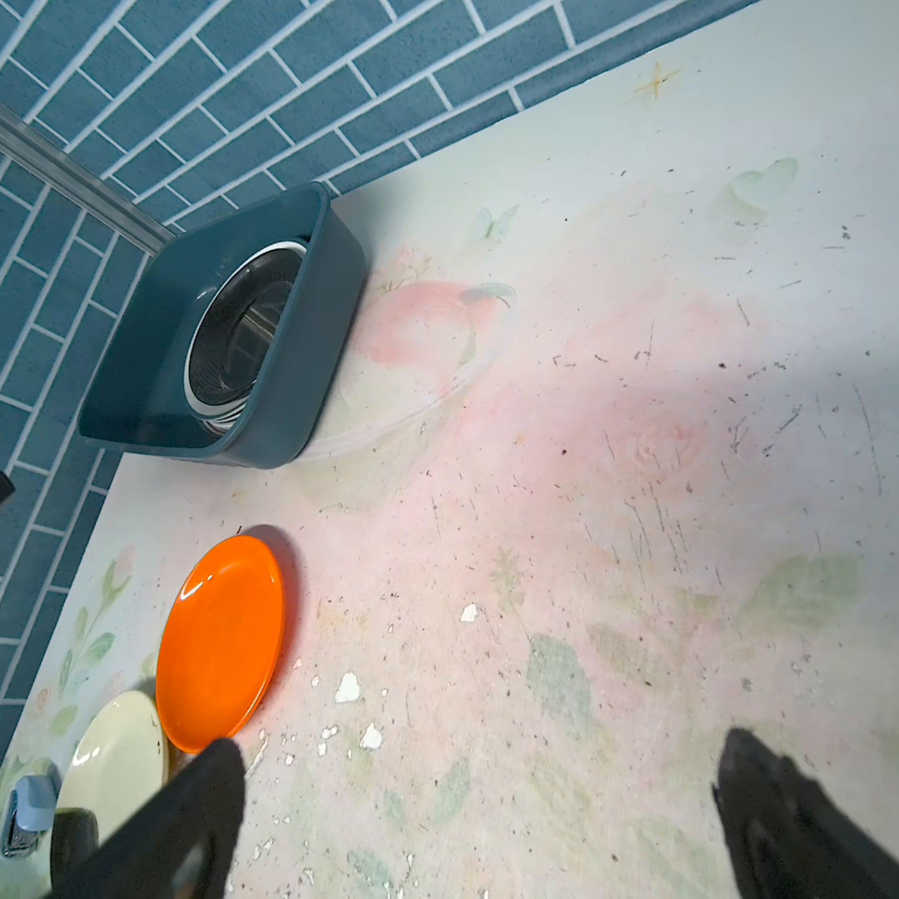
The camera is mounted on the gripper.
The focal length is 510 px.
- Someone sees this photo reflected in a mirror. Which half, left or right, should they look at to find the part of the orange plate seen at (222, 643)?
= right
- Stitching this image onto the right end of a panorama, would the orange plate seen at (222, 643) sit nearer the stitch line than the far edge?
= yes
